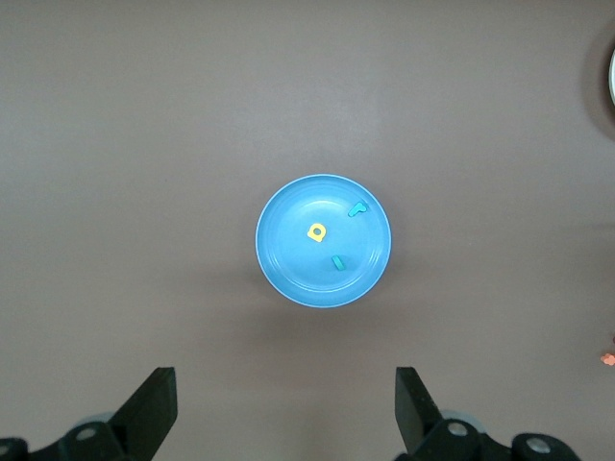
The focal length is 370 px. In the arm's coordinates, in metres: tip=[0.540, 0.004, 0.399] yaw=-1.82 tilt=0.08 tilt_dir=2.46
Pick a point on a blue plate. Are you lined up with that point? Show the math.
Blue plate: pixel (323, 230)
Where the gripper would land: (312, 233)
Offset right in the image: about 0.016 m
Offset up in the image: about 0.005 m
Image right, in the arm's axes = (cos(yaw), sin(yaw)) = (cos(-1.82), sin(-1.82)) = (-0.247, -0.969)
Image up, in the arm's axes = (-sin(yaw), cos(yaw)) = (0.969, -0.247)
Move = offset right * image right + offset up * image up = 0.016 * (-0.247, -0.969) + 0.005 * (0.969, -0.247) = (0.001, -0.017) m
Goal = tip + move = (0.540, 0.004) + (0.001, -0.017) = (0.541, -0.013) m
Distance to move = sqrt(0.001^2 + (-0.017)^2) = 0.017 m
Lined up (within 0.02 m)? 0.017 < 0.02, so yes
